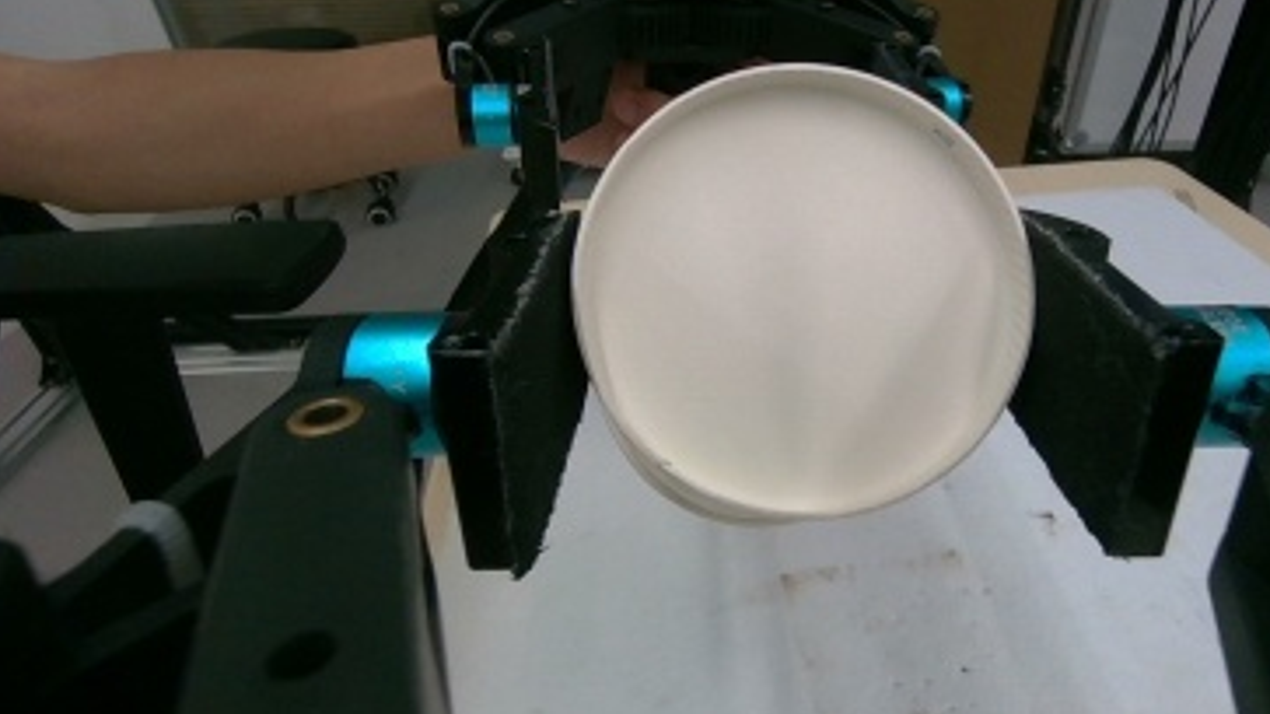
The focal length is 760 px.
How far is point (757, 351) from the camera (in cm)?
9.4
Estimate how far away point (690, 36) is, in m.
0.229
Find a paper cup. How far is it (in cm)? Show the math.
Location: (806, 288)
Edges: (575, 294), (1030, 294)
Apparent span = 1030 - 575 = 455 px
Real span: about 5.5 cm
Depth = focal length * real span / apparent span = 760 * 5.5 / 455 = 9.2 cm
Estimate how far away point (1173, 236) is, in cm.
52.9
